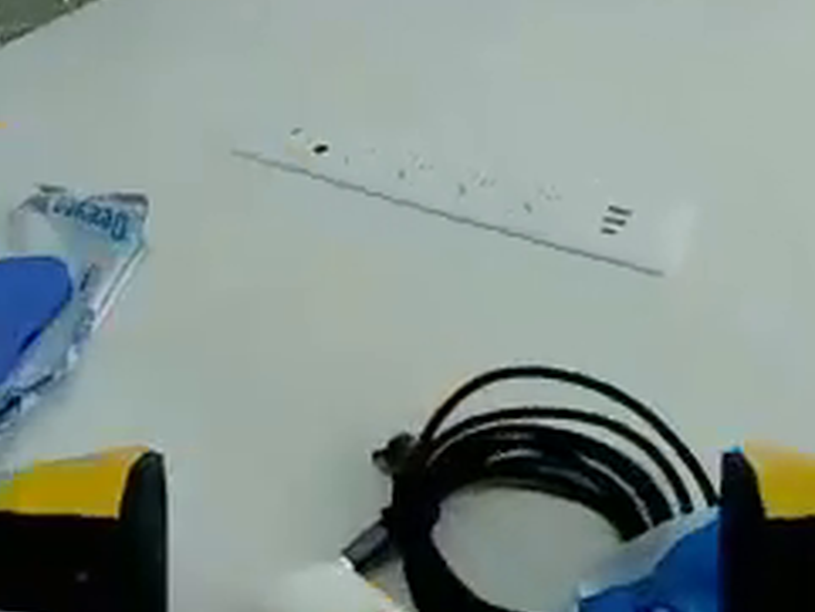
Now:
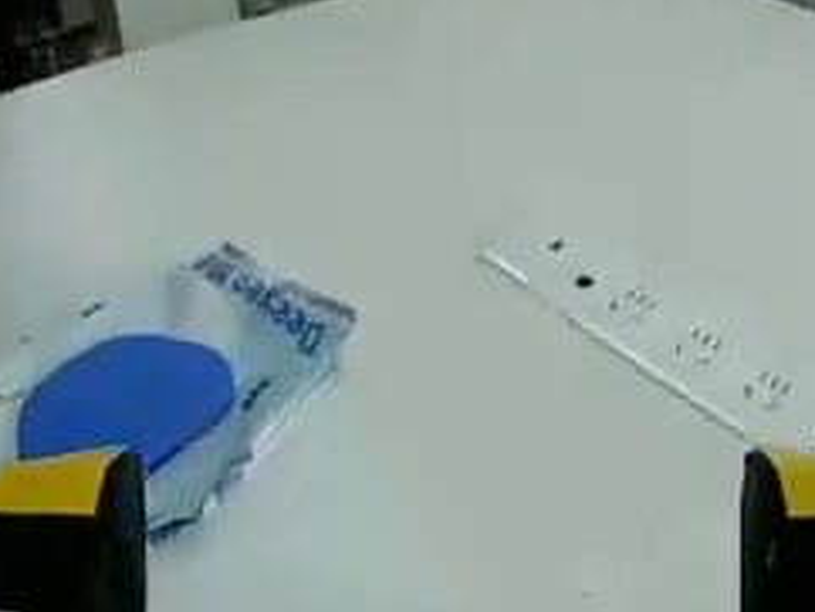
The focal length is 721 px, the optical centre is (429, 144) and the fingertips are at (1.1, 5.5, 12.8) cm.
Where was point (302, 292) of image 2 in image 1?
[105, 197]
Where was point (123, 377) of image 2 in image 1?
out of view
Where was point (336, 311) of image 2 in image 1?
[132, 201]
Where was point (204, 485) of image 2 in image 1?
[64, 343]
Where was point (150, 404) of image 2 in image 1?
[13, 306]
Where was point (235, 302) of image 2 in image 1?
[57, 220]
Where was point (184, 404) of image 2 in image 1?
[37, 299]
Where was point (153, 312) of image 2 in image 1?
out of view
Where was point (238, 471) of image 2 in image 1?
[87, 325]
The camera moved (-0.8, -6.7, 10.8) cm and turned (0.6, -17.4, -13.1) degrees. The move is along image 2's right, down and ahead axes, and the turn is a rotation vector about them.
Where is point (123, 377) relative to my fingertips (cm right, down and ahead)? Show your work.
Match in image 1: out of view, so can't triangulate
Depth by eye ≈ 30.3 cm
Right of the camera ≈ -14.4 cm
Down from the camera ≈ 10.9 cm
Offset = (right, down, depth) - fingertips = (-14.4, 10.9, 30.3) - (1.1, 5.5, 12.8) = (-15.5, 5.4, 17.5) cm
If I closed now, would that point be between the fingertips? no
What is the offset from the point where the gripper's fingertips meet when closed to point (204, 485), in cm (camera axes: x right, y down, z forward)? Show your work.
Match in image 1: (64, 343)
Lens distortion: too large to triangulate
Depth by eye ≈ 25.4 cm
Right of the camera ≈ -9.0 cm
Down from the camera ≈ 13.6 cm
Offset = (right, down, depth) - fingertips = (-9.0, 13.6, 25.4) - (1.1, 5.5, 12.8) = (-10.1, 8.1, 12.6) cm
If I closed now, would that point be between the fingertips? no
